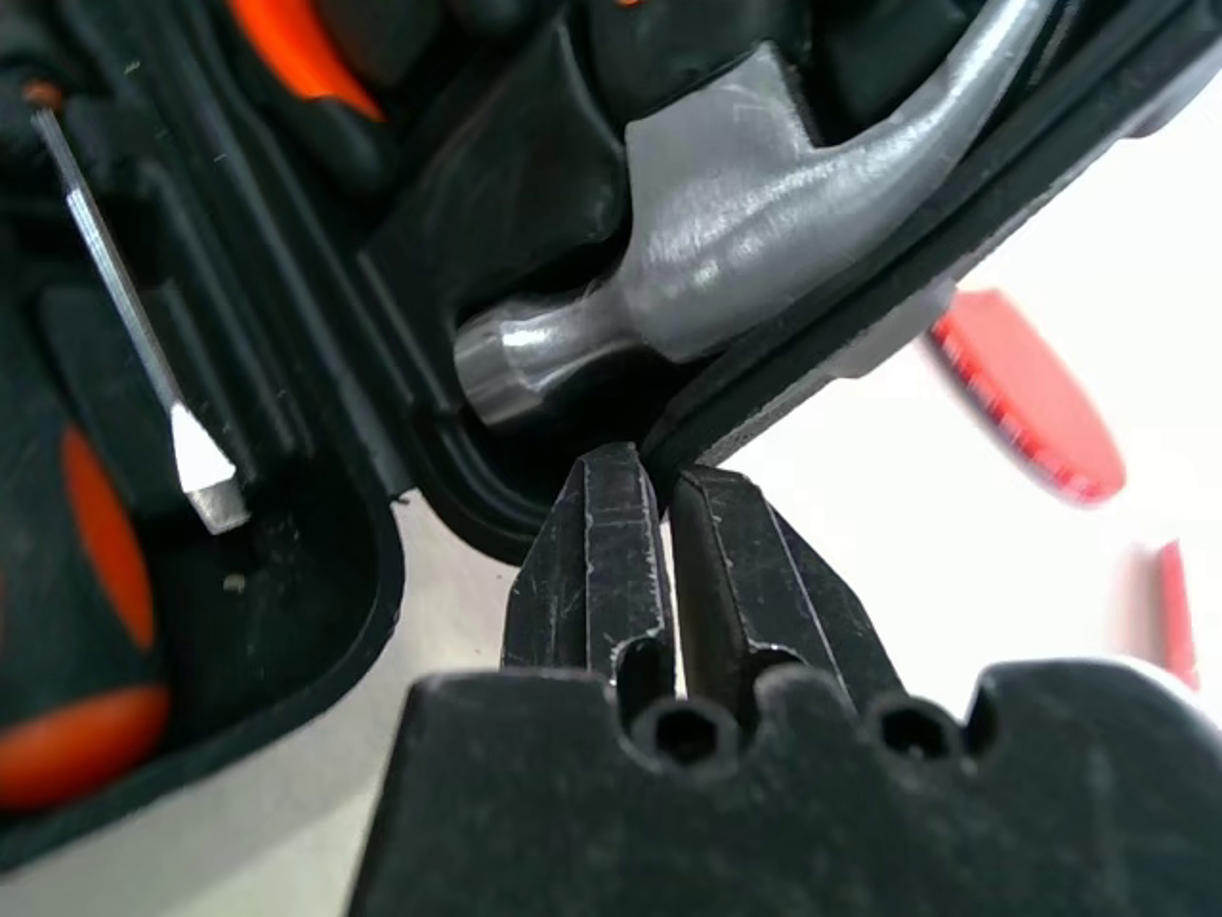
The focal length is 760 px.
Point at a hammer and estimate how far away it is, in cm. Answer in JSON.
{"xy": [724, 289], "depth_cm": 10.4}
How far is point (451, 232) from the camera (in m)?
0.14
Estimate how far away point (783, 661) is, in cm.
6.6
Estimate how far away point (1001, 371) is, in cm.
31.6
